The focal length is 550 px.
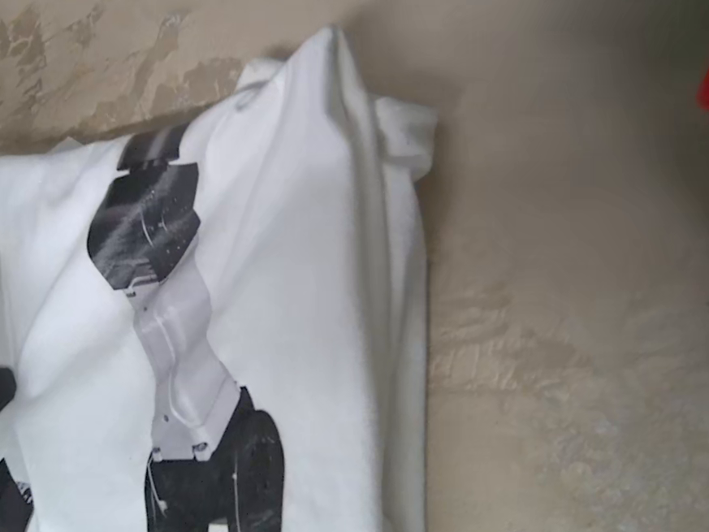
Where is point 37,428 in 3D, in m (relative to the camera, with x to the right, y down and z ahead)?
(-0.155, 0.075, 0.240)

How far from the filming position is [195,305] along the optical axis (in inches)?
8.69

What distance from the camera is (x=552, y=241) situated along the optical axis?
0.213 meters

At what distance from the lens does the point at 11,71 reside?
0.355 meters

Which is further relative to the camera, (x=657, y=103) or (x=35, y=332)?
(x=35, y=332)

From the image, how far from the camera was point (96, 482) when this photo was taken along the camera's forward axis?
217 millimetres

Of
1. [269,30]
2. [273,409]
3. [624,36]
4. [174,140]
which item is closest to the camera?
[273,409]

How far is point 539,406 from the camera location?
0.664 ft

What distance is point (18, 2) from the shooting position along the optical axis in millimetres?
368

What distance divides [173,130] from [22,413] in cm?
15.6

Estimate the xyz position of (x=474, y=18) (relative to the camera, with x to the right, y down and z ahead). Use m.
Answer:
(0.045, -0.093, 0.243)

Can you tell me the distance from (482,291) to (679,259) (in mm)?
60

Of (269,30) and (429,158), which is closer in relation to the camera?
(429,158)

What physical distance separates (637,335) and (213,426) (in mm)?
148

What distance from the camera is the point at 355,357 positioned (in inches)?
7.37

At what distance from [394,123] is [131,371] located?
5.79 inches

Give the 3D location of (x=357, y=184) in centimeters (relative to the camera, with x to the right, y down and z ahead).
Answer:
(-0.1, -2.7, 20.4)

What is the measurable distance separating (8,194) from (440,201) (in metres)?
0.235

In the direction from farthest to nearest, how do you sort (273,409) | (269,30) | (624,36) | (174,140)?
(269,30), (174,140), (624,36), (273,409)

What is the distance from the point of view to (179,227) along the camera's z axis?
23.9 centimetres

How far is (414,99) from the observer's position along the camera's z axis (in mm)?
244

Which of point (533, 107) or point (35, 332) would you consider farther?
point (35, 332)

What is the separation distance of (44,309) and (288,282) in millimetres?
149
